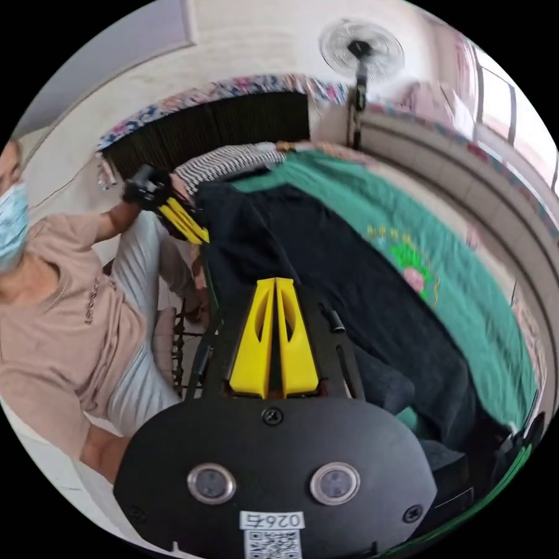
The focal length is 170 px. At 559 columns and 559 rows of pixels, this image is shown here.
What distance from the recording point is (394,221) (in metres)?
0.483

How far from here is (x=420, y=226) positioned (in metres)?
0.451

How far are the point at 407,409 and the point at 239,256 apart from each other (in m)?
0.498

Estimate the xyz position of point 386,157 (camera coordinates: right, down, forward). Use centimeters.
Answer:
(91.0, -103.4, 110.5)

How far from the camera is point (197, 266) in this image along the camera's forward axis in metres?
0.462

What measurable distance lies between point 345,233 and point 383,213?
20.4cm

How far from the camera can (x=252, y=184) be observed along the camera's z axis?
2.257ft

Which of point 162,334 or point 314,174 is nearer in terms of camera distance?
point 162,334

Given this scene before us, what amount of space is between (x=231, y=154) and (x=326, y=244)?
71.7 centimetres

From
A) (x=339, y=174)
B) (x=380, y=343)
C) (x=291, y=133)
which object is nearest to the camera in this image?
(x=380, y=343)

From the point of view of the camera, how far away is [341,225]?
47.3cm

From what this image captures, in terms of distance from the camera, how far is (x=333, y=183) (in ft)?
2.152

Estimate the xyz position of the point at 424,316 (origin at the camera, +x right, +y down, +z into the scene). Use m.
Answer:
(0.317, 0.078, 0.298)

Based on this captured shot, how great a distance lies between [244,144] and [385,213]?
105.6 cm

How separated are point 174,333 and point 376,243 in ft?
2.245

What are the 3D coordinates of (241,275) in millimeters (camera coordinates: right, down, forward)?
(-90, -9, 401)

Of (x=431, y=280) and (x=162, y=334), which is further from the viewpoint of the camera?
(x=162, y=334)

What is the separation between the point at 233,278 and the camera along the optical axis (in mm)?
397

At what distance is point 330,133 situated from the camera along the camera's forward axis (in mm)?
1173

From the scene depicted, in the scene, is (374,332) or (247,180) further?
(247,180)

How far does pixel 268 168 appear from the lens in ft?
2.433

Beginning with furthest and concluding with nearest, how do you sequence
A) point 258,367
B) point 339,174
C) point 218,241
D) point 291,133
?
point 291,133 → point 339,174 → point 218,241 → point 258,367

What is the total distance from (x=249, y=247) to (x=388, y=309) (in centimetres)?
36.6
